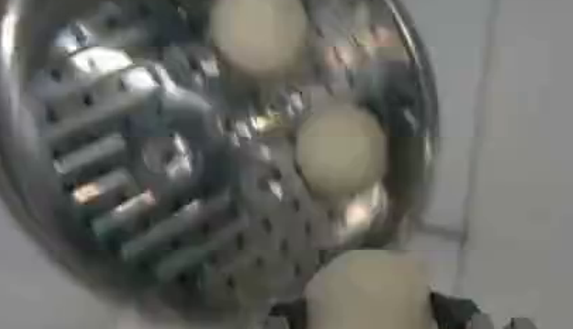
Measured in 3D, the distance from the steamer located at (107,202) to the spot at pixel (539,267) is 45.0 centimetres.
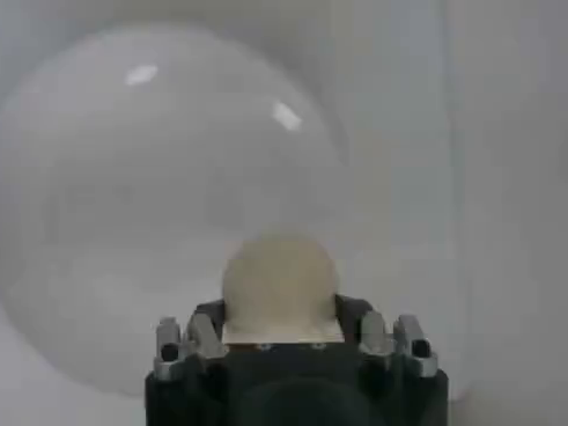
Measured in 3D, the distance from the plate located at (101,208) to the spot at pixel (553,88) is 40.7 centimetres.
